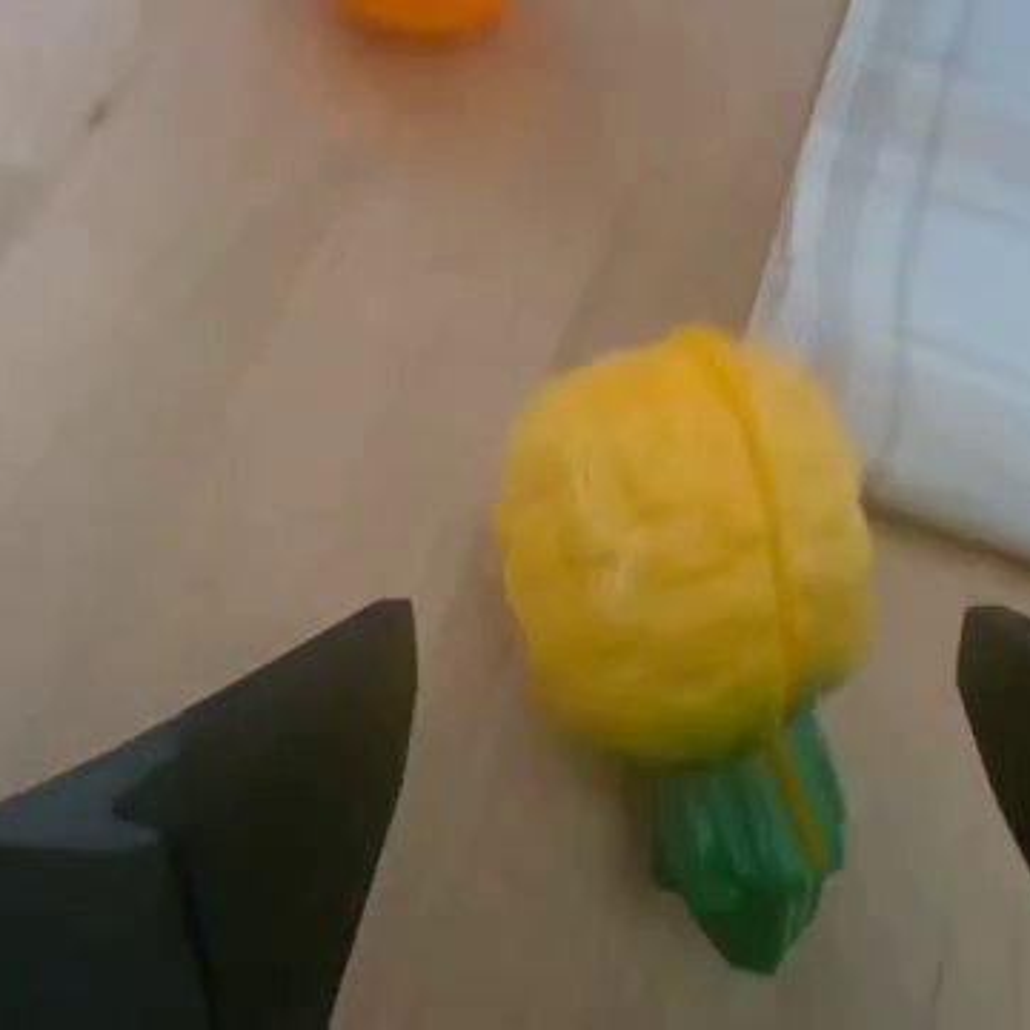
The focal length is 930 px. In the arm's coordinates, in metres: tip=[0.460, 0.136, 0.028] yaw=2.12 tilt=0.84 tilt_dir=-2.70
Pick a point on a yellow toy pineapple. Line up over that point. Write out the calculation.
Yellow toy pineapple: at (685, 562)
Spot straight below the gripper: (677, 666)
Offset right in the image: about 0.000 m
Offset up in the image: about 0.009 m
Image right, in the arm's axes = (cos(yaw), sin(yaw)) = (cos(2.12), sin(2.12)) = (-0.522, 0.853)
Image up, in the arm's axes = (-sin(yaw), cos(yaw)) = (-0.853, -0.522)
Move = offset right * image right + offset up * image up = 0.000 * (-0.522, 0.853) + 0.009 * (-0.853, -0.522) = (-0.008, -0.005) m
New position = tip + move = (0.460, 0.136) + (-0.008, -0.005) = (0.452, 0.131) m
Length of the move = sqrt((-0.008)^2 + (-0.005)^2) = 0.009 m
Lined up before the move (within 0.02 m)? 0.009 < 0.02, so yes
